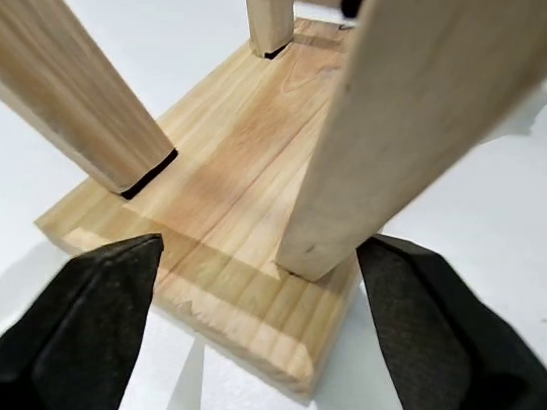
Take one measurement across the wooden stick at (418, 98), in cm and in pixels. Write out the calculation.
True size ≈ 2.5 cm
Edge pixels: (356, 32), (467, 149)
Apparent size = √((467 - 356)² + (149 - 32)²) = 161 px
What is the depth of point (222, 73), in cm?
22.3
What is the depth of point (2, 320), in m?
0.151
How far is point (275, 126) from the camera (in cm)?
18.8
